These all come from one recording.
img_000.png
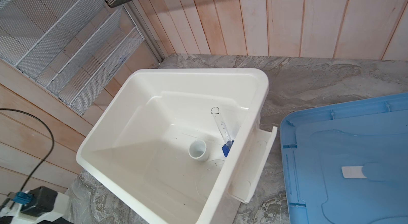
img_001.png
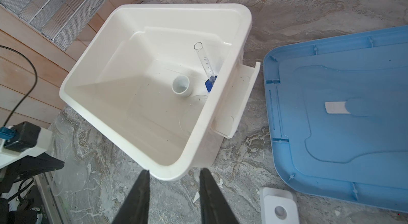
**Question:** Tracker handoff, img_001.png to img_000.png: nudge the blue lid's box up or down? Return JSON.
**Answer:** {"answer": "down"}

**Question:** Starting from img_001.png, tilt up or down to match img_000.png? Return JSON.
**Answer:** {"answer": "up"}

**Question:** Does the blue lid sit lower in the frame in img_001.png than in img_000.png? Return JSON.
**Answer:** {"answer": "no"}

